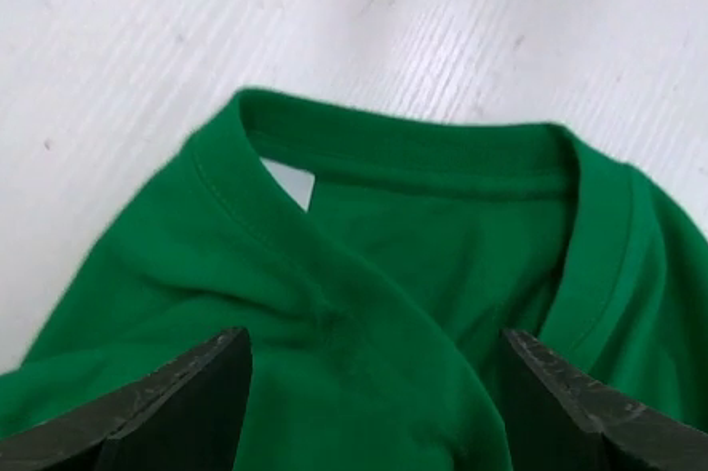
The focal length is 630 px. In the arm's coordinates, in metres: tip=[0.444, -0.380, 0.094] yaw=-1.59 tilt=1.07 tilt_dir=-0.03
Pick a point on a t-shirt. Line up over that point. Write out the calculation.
T-shirt: at (441, 233)
Where the gripper would land: (373, 349)
Gap right in the image ≈ 0.024 m
Gap up in the image ≈ 0.042 m
Image right, in the arm's axes = (cos(yaw), sin(yaw)) = (cos(-1.59), sin(-1.59)) = (-0.019, -1.000)
Image up, in the arm's axes = (-sin(yaw), cos(yaw)) = (1.000, -0.019)
Move = gap right * image right + gap up * image up = 0.024 * (-0.019, -1.000) + 0.042 * (1.000, -0.019) = (0.042, -0.025) m
Target = tip + move = (0.444, -0.380) + (0.042, -0.025) = (0.486, -0.405) m
Distance to move = sqrt(0.042^2 + (-0.025)^2) = 0.049 m
Lined up to begin with (within 0.02 m)? 0.049 >= 0.02, so no
